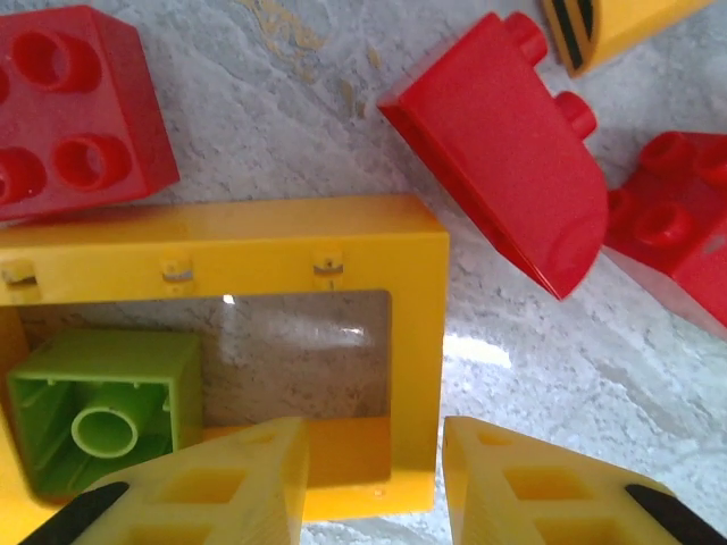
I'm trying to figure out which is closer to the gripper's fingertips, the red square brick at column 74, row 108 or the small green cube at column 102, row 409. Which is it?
The small green cube
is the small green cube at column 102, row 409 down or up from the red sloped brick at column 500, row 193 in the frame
Down
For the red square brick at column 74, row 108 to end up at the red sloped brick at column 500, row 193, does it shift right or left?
Right
